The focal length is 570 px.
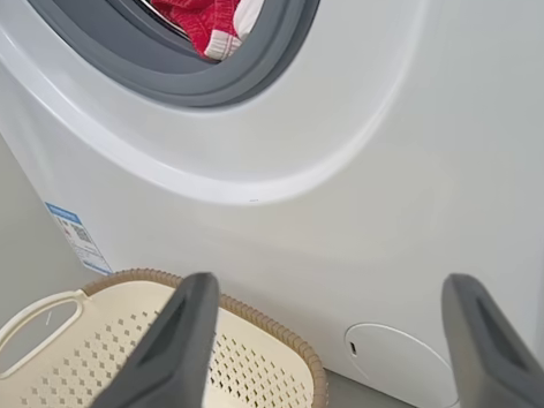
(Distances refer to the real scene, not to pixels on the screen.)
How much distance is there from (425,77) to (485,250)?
4.62 inches

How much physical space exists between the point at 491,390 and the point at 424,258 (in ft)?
1.007

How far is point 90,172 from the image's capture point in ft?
1.937

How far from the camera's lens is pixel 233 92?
1.372 feet

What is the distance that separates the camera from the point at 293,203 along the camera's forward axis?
42.2cm

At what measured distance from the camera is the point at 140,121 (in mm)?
517

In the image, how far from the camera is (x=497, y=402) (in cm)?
7.6

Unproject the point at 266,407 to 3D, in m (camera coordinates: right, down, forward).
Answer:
(-0.005, 0.202, 0.548)

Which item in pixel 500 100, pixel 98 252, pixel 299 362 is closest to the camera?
pixel 500 100

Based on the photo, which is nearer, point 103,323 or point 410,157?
point 410,157

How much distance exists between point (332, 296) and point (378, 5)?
24.6 cm

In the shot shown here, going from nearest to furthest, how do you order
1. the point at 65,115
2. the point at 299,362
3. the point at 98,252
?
the point at 299,362 → the point at 65,115 → the point at 98,252

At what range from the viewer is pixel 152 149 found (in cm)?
52.7

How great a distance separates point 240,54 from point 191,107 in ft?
0.301

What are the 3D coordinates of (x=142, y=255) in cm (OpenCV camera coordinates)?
(-14.7, 6.0, 65.2)

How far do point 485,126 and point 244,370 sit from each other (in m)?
0.357

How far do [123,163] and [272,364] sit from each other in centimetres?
23.3

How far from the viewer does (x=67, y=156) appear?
0.598 meters

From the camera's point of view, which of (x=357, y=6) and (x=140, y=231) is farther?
(x=140, y=231)

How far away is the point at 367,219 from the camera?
38.6cm

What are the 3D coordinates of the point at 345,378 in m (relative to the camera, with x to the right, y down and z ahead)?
(0.076, 0.184, 0.575)

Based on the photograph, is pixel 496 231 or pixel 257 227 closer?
pixel 496 231

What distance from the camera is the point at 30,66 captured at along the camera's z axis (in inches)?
22.14
